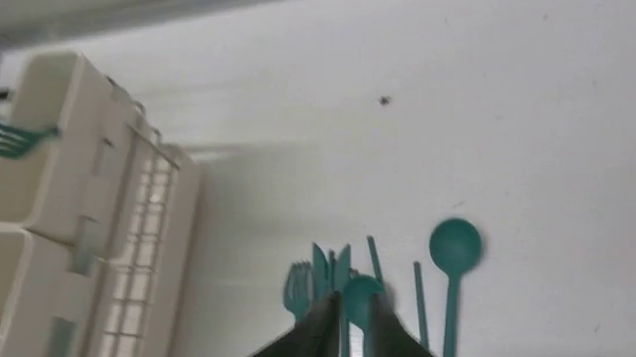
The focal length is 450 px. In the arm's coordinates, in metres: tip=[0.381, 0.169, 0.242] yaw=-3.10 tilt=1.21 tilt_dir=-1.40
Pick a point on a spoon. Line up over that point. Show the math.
Spoon: pixel (455, 244)
Where the gripper would land: (453, 355)
Gap right in the picture ≈ 0.007 m
Gap up in the picture ≈ 0.087 m
Picture right, in the arm's axes = (cos(yaw), sin(yaw)) = (cos(-3.10), sin(-3.10)) = (-0.999, -0.042)
Picture up, in the arm's axes = (-sin(yaw), cos(yaw)) = (0.042, -0.999)
Move = gap right × picture right + gap up × picture up = 0.007 × (-0.999, -0.042) + 0.087 × (0.042, -0.999) = (-0.003, -0.087) m
Goal = tip + move = (0.381, 0.169) + (-0.003, -0.087) = (0.378, 0.082) m
Distance to move = √((-0.003)² + (-0.087)²) = 0.087 m
Lined up before the move (within 0.02 m)? 0.087 ≥ 0.02, so no
